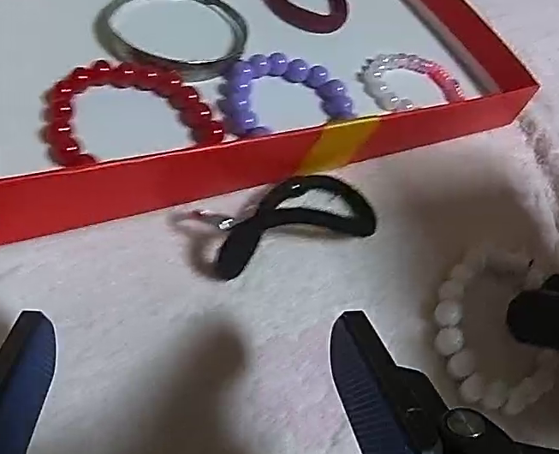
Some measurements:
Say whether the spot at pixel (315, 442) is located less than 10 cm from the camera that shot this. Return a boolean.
false
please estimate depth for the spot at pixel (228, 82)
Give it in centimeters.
The camera is 20.3 cm from the spot at pixel (228, 82).
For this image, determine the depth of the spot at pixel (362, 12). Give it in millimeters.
Looks like 274 mm.
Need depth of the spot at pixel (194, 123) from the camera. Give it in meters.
It's 0.187 m away.
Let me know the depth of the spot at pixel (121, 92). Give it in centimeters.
Depth: 18.8 cm.
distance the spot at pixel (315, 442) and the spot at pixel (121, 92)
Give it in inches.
Looks like 5.6 in.
